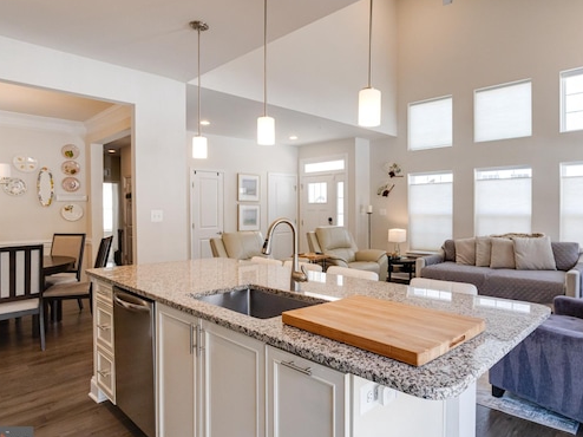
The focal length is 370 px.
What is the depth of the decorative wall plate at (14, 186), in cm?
514.8
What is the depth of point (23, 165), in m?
5.238
